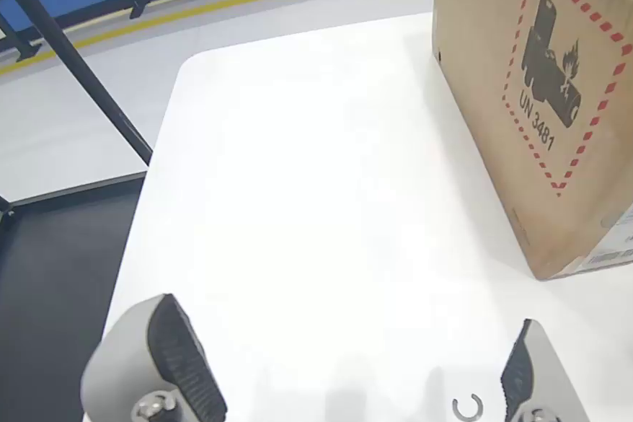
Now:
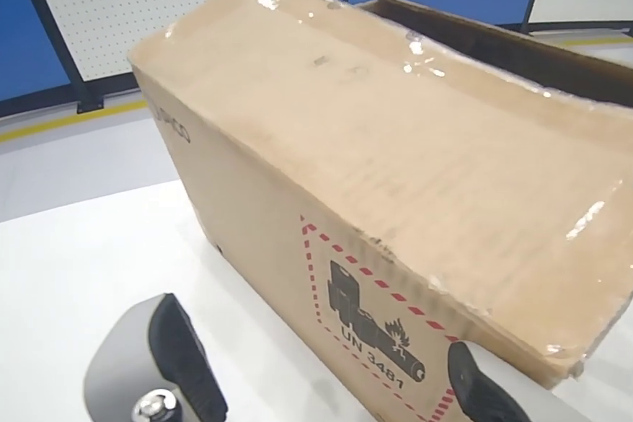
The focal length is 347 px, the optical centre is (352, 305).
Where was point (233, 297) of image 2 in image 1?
[453, 117]
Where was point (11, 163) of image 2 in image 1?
[193, 40]
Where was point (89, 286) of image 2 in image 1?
[322, 96]
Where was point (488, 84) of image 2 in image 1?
out of view
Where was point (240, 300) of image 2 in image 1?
[460, 120]
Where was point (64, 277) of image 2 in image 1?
[301, 88]
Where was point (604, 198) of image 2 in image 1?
out of view
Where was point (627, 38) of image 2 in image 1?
out of view
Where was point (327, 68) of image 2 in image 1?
out of view
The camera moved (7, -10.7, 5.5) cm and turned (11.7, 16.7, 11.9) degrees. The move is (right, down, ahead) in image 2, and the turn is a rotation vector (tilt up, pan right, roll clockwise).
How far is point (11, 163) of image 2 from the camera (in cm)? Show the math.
In image 1: (193, 40)
Lens distortion: too large to triangulate
Depth ≈ 148.2 cm
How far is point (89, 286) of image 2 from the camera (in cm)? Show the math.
In image 1: (322, 96)
Lens distortion: too large to triangulate
Depth ≈ 31.5 cm
